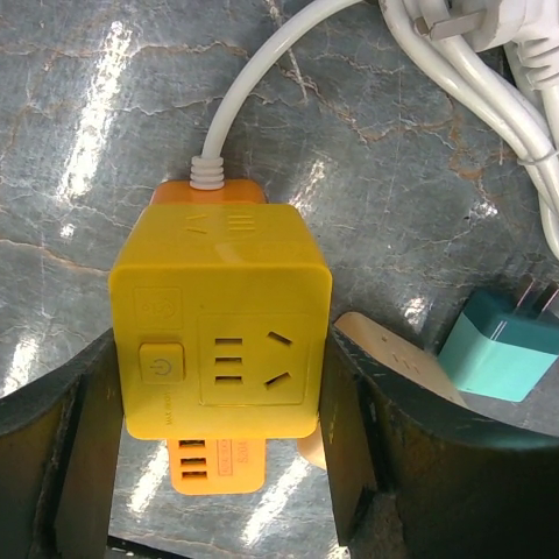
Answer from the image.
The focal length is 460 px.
Q: Would the yellow cube socket at (220, 285) need a longer hook than the small teal plug at (503, 344) to pull it in to the camera?
Options: no | yes
A: no
Q: If the small teal plug at (503, 344) were pushed sideways toward the image's nearest edge, would it go right or left?
Options: left | right
A: right
Q: After turning the printed photo 360 degrees, which side of the yellow cube socket at (220, 285) is the small teal plug at (503, 344) on, right or left?
Options: left | right
A: right
